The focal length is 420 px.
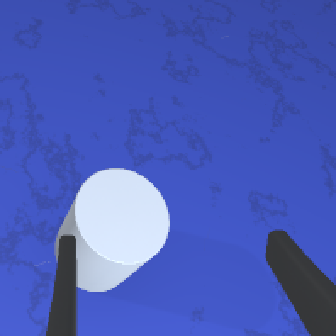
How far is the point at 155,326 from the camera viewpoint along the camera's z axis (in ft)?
0.725

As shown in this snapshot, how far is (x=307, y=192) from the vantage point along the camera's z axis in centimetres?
29.7

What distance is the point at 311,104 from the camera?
338 mm

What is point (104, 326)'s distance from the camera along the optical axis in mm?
211
